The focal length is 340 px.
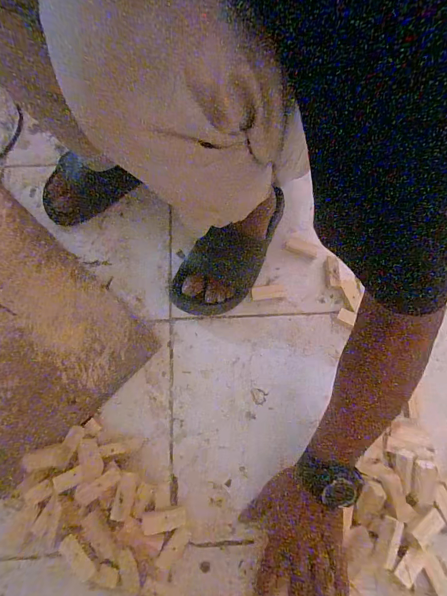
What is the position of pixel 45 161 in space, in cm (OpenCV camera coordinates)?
(-33.4, -25.6, 63.7)

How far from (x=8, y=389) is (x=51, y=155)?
1.419 feet

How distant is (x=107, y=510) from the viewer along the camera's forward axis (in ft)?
1.377

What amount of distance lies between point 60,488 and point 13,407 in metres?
0.130

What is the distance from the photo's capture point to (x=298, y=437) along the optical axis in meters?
0.470

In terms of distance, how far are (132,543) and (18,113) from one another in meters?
0.757

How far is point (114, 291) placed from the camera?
54.3 centimetres

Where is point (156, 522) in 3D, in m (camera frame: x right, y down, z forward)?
(-0.083, 0.280, 0.423)

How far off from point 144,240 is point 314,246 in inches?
11.27

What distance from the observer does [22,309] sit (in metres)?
0.514

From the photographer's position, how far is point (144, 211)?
1.936 ft

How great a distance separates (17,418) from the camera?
46.5cm

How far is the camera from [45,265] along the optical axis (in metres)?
0.543

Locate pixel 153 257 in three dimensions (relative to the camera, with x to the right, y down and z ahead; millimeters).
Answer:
(-117, -68, 569)

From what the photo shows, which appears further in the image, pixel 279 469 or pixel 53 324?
pixel 53 324

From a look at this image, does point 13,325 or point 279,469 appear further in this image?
point 13,325

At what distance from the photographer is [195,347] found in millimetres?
518

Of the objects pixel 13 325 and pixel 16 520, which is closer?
pixel 16 520

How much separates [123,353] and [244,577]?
0.326 m

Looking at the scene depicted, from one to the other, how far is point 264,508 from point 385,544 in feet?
0.480

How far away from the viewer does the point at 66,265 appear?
0.547 m
